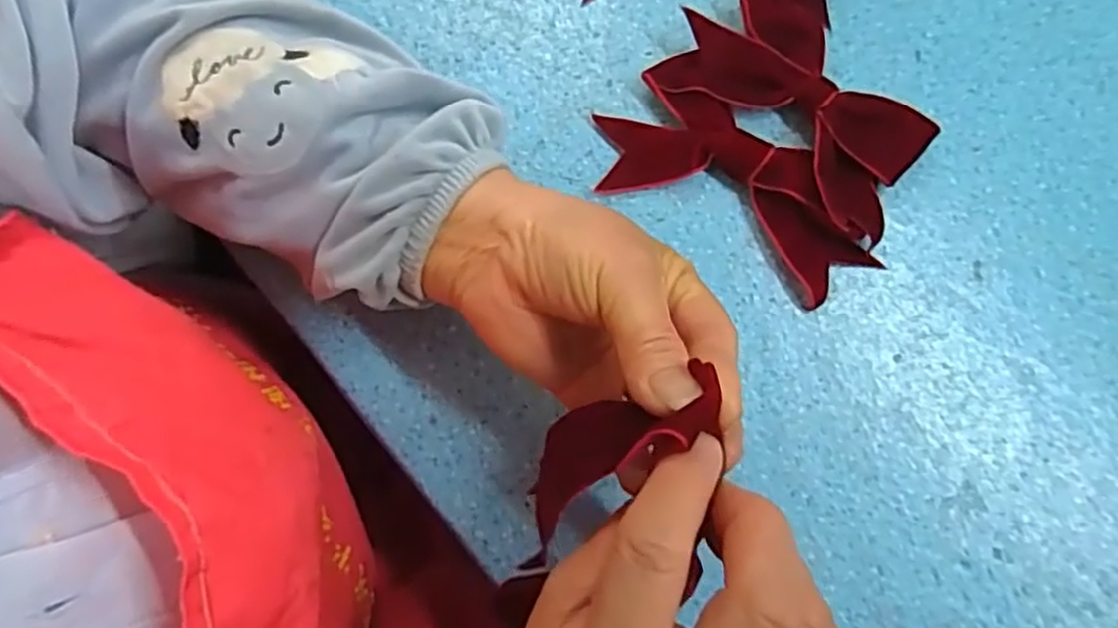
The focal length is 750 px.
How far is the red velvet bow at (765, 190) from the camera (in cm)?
35.6
